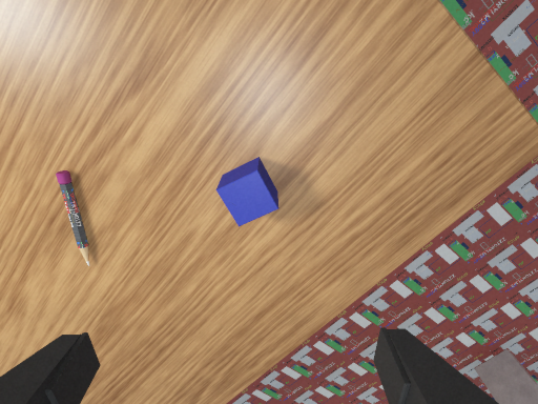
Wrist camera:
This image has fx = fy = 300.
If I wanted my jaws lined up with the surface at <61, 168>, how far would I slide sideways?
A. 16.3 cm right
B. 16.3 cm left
B
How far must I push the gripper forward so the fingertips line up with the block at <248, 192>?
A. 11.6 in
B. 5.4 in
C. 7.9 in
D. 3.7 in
B
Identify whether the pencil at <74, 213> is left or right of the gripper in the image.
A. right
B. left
B
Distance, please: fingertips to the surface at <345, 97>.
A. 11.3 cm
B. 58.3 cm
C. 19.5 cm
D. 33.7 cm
C
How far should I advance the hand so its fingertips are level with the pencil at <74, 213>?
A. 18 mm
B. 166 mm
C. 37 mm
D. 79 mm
B
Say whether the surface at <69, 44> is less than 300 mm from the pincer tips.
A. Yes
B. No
A
